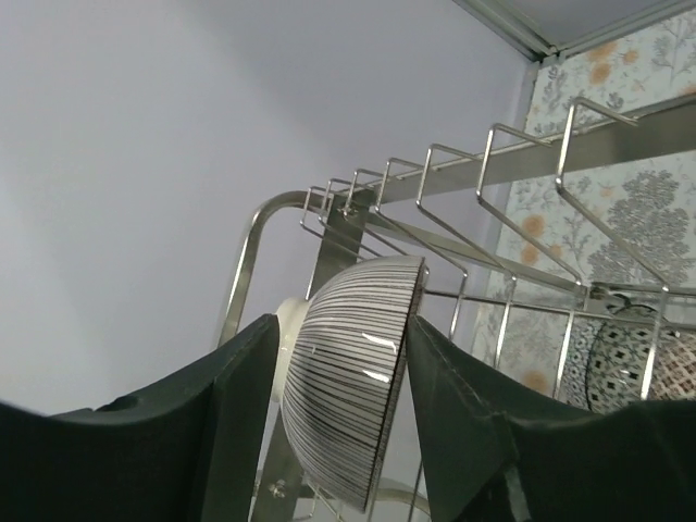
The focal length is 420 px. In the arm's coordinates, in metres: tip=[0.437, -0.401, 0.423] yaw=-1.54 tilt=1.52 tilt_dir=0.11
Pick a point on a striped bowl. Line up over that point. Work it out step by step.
Striped bowl: at (353, 371)
Where the gripper would land: (340, 319)
Gap right in the picture ≈ 0.005 m
Gap up in the picture ≈ -0.020 m
Picture right, in the arm's axes = (cos(yaw), sin(yaw)) = (cos(-1.54), sin(-1.54)) = (0.031, -1.000)
Picture up, in the arm's axes = (-sin(yaw), cos(yaw)) = (1.000, 0.031)
Move = gap right × picture right + gap up × picture up = 0.005 × (0.031, -1.000) + (-0.020) × (1.000, 0.031) = (-0.020, -0.006) m
Goal = tip + move = (0.437, -0.401) + (-0.020, -0.006) = (0.417, -0.407) m
Length of the move = √((-0.020)² + (-0.006)²) = 0.021 m
Lined up to begin with (within 0.02 m)? 0.021 ≥ 0.02, so no
